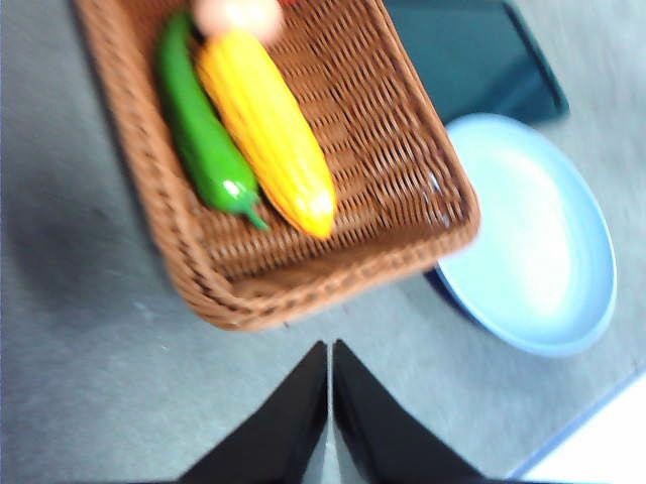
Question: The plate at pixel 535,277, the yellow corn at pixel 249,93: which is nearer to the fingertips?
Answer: The yellow corn

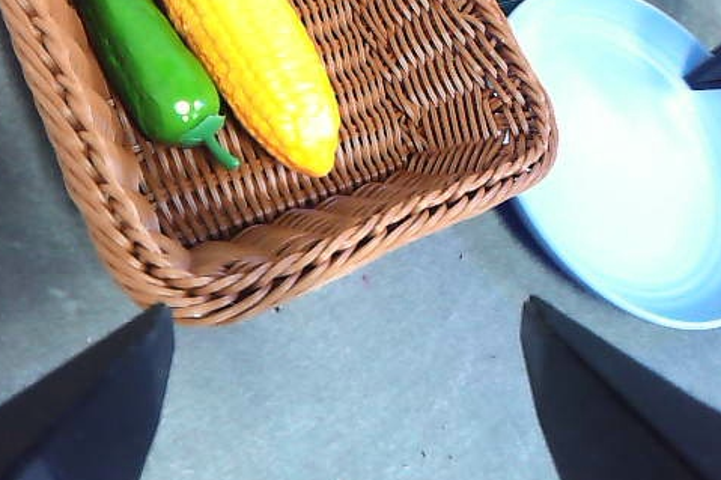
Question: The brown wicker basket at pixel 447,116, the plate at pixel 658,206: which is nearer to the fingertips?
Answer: The brown wicker basket

